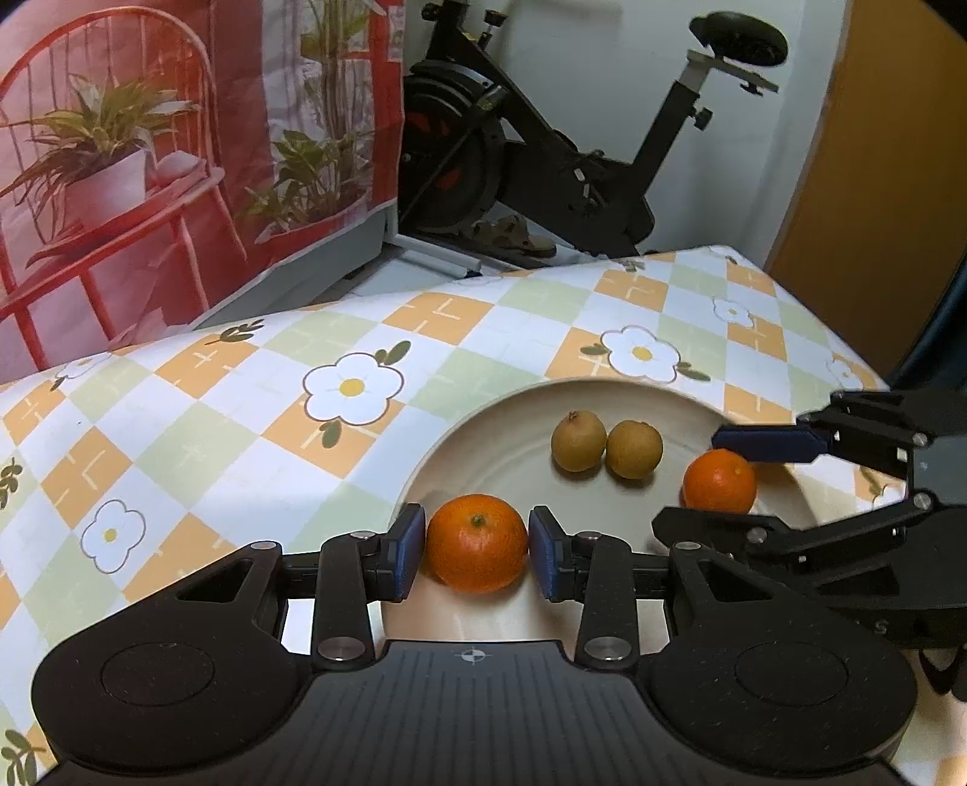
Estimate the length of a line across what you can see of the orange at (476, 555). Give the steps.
Real size ≈ 3.7 cm
Opposite edges: (473, 594), (481, 494)
Size in the image = √((481 - 473)² + (594 - 494)²) = 100 px
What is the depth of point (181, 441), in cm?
20.8
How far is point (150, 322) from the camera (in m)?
0.612
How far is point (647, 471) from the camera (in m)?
0.193
